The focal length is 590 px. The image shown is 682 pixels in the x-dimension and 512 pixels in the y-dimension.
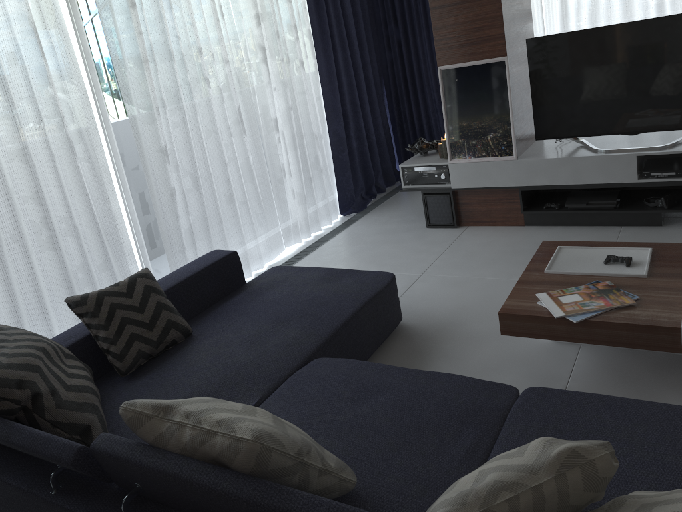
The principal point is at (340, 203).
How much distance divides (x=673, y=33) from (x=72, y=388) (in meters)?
3.68

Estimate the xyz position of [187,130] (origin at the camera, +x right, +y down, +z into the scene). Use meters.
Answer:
(-0.97, -0.46, 3.71)

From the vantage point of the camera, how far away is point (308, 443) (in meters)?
1.44

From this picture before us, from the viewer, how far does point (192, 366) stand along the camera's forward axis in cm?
238

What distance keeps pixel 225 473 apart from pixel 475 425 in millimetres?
812

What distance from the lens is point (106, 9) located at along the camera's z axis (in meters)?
3.26

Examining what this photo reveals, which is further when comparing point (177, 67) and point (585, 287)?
point (177, 67)

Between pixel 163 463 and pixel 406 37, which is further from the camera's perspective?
pixel 406 37

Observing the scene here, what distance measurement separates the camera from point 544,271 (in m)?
2.62

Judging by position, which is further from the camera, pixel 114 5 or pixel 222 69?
pixel 222 69

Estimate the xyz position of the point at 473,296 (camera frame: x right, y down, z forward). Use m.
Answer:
(0.74, 0.52, 3.30)

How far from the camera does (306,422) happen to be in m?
1.91

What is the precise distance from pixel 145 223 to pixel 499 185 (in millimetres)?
2417

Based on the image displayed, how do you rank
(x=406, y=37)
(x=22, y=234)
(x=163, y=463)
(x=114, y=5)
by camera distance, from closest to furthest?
(x=163, y=463) < (x=22, y=234) < (x=114, y=5) < (x=406, y=37)

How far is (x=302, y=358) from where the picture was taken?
2356mm

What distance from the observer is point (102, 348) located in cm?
242

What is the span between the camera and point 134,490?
1470 millimetres

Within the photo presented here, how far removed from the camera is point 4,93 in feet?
9.19

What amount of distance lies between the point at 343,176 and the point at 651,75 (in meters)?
2.58

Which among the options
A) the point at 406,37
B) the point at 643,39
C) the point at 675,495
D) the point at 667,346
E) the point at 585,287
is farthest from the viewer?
the point at 406,37

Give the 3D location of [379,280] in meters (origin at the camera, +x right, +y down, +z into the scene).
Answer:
(0.20, 0.39, 3.01)

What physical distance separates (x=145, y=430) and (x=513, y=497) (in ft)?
2.89

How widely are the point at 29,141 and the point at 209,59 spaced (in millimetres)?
1354
